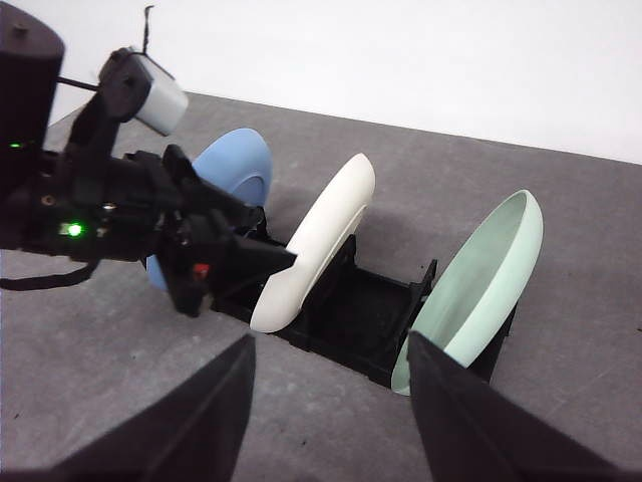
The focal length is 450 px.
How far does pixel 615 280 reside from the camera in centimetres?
49.9

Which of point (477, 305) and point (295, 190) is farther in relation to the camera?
point (295, 190)

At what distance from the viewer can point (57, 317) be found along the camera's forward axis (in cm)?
54.0

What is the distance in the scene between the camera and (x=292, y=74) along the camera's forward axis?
0.795 m

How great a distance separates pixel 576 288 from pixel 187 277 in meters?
0.414

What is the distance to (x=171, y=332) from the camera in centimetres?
50.8

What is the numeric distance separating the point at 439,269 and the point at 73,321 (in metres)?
0.434

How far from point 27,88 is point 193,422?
0.209 m

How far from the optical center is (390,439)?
1.328ft

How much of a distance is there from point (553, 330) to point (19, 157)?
0.470m

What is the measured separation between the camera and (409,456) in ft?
1.291

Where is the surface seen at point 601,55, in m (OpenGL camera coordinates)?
(0.338, 0.229, -0.566)

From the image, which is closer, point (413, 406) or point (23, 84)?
point (413, 406)

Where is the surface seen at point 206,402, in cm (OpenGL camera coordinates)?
(-2.3, -3.1, -8.7)

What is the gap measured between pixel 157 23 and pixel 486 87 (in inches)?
23.85

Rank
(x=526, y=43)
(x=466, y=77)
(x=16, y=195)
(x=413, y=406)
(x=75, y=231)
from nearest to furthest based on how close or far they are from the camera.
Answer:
(x=413, y=406) < (x=16, y=195) < (x=75, y=231) < (x=526, y=43) < (x=466, y=77)

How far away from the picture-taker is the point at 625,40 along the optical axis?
54.3 centimetres

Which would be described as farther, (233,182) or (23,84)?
(233,182)

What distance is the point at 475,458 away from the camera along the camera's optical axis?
0.079 m

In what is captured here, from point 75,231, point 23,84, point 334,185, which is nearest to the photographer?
point 23,84

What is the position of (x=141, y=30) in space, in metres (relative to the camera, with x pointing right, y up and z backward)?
(-0.361, 0.402, -0.878)

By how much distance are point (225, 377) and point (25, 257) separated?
657 millimetres

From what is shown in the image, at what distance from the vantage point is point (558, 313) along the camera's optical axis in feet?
1.567
